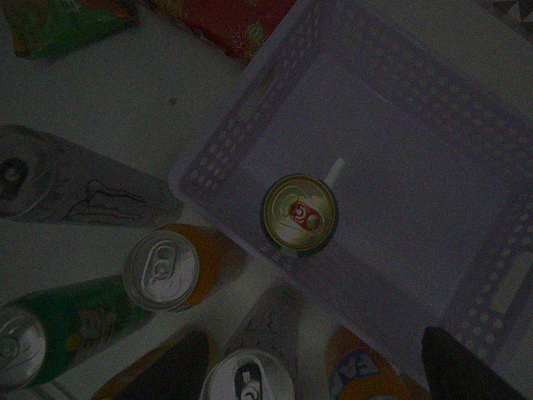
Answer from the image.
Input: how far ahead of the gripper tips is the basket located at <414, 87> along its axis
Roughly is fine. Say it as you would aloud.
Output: twenty-three centimetres
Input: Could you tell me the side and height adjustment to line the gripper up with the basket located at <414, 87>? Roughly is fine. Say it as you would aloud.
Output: thirteen centimetres to the right; nine centimetres up
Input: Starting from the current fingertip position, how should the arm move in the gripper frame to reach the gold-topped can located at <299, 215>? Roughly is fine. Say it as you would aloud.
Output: zero centimetres to the left; zero centimetres up; nine centimetres forward
